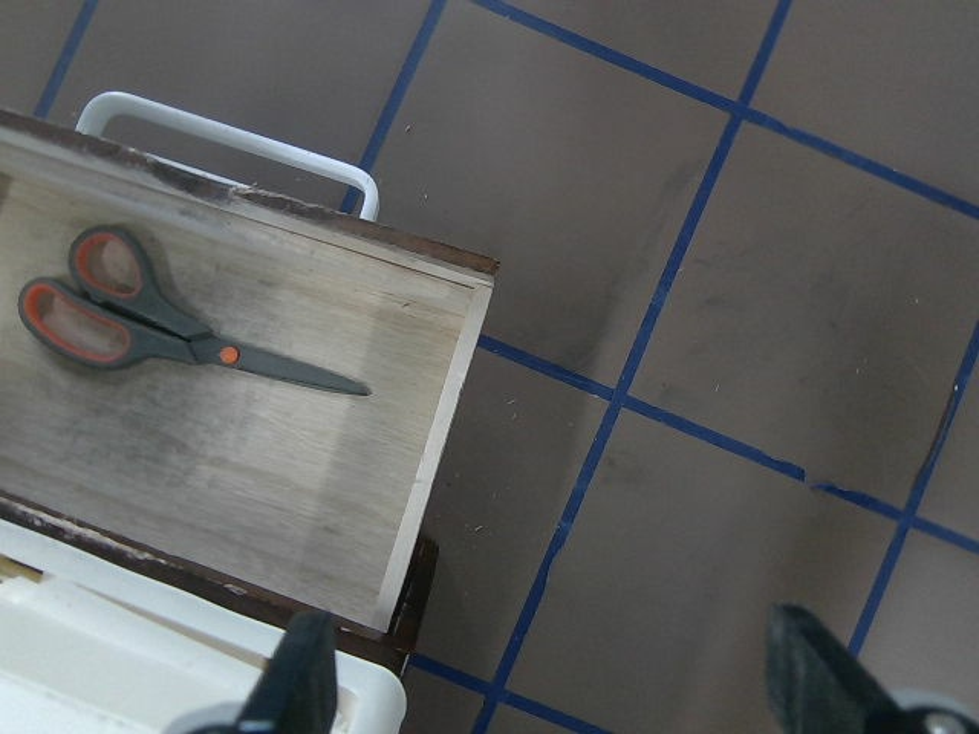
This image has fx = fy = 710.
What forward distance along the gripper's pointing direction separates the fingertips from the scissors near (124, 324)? 24 centimetres.
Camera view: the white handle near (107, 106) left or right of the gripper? Left.
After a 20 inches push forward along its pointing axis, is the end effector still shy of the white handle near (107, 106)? No.
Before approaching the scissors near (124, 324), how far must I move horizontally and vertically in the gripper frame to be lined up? Left: 22 centimetres, up: 6 centimetres.
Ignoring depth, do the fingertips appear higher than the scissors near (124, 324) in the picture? No.
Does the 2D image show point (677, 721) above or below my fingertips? Below.
